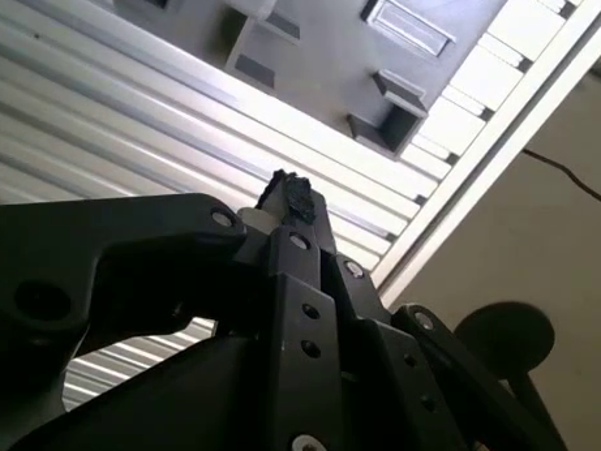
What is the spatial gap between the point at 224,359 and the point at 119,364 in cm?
45.2

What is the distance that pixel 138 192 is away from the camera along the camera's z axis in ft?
1.294

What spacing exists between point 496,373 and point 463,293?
27.7 centimetres

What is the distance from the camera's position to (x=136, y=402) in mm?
66

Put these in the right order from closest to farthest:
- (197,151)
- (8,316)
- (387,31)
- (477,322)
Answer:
(8,316) → (387,31) → (197,151) → (477,322)

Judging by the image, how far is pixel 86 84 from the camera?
1.141ft

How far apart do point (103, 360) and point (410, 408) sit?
0.465 meters

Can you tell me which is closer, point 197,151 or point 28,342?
point 28,342

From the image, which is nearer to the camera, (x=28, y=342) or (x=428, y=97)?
(x=28, y=342)

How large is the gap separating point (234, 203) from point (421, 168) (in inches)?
5.74

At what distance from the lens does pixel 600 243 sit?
4.729ft

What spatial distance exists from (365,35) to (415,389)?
0.946 ft

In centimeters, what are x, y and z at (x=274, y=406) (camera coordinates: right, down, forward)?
(-0.3, 2.4, 6.7)

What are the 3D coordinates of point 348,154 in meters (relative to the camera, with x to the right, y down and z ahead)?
(0.035, -0.053, 0.384)

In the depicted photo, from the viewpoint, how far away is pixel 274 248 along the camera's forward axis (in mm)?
112

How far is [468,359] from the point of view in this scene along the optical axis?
10.9 centimetres

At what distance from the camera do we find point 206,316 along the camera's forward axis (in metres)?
0.110

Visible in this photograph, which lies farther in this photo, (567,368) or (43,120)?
(567,368)

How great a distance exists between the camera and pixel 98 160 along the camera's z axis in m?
0.378

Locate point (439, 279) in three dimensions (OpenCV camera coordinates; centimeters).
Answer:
(39.6, 15.4, 148.4)

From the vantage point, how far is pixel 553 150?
4.208 ft

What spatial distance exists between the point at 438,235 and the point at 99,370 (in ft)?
1.120

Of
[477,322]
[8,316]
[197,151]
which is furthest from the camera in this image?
[477,322]
